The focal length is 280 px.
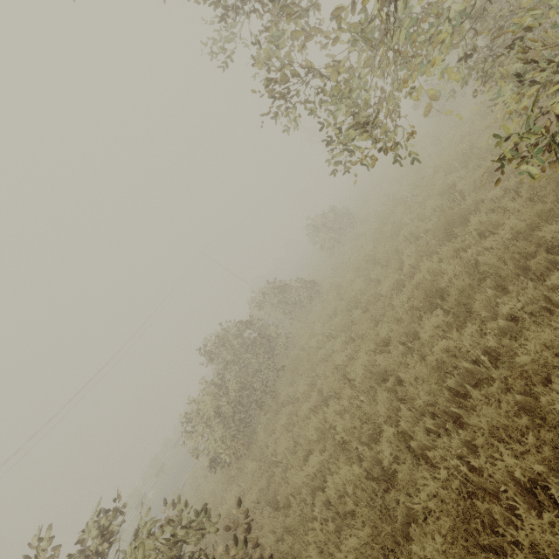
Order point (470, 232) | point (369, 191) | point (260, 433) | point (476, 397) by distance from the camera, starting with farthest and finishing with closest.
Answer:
point (369, 191) > point (260, 433) > point (470, 232) > point (476, 397)

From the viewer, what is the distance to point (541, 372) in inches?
131

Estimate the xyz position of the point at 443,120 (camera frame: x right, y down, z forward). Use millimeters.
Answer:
(8524, -8251, 14547)

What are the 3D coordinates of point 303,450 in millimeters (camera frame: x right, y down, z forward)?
(556, 3952, 6469)

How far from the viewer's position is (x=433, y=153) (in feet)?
40.7

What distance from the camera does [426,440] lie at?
157 inches

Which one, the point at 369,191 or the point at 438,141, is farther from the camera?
the point at 369,191

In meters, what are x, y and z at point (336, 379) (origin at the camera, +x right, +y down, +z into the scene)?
(1.44, 2.52, 7.05)

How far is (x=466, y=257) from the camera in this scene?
17.5ft

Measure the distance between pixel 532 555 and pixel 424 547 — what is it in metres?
1.05

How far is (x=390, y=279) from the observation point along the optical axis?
26.1ft

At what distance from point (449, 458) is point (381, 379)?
9.69ft

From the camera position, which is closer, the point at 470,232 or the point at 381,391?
the point at 381,391

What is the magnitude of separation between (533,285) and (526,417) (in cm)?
232

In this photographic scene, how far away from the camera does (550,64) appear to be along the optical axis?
109 inches

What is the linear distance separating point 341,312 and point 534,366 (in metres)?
6.42

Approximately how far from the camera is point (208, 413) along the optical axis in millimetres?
10164

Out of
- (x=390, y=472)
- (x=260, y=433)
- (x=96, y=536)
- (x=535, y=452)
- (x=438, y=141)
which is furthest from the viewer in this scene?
(x=438, y=141)

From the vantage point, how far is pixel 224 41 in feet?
16.3

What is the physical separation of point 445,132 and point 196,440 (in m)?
16.3

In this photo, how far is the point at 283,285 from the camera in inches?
572

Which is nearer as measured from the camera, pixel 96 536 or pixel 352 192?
pixel 96 536
